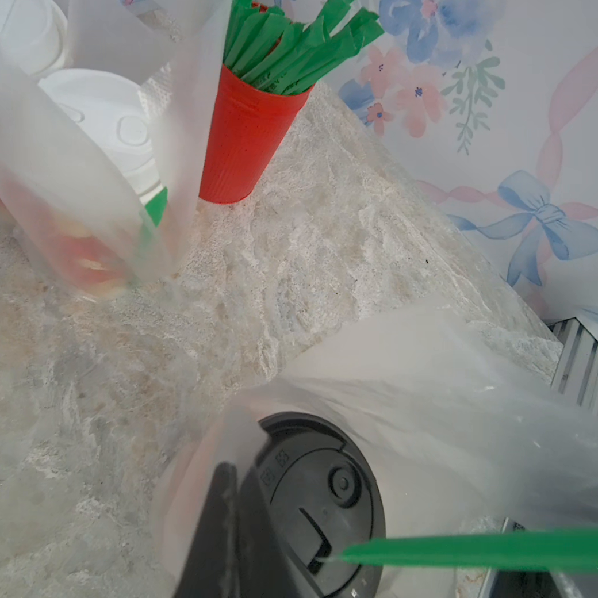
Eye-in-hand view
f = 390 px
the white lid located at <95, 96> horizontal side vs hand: left
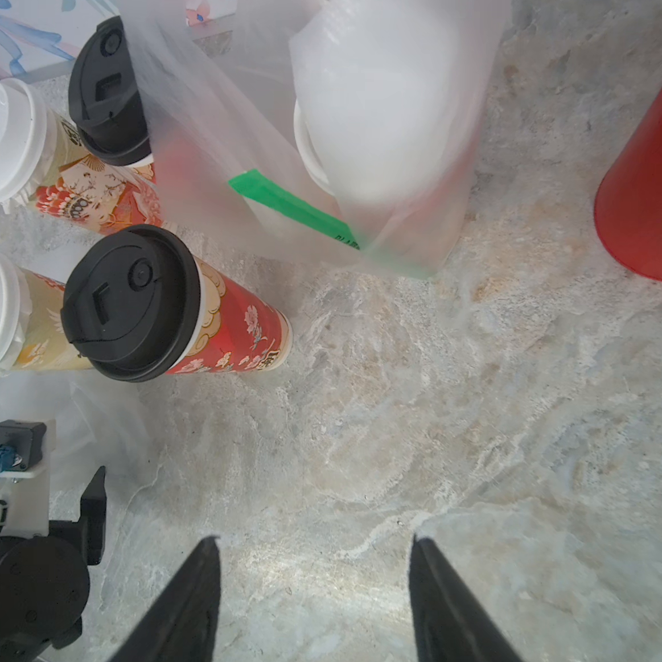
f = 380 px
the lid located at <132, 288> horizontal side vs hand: left
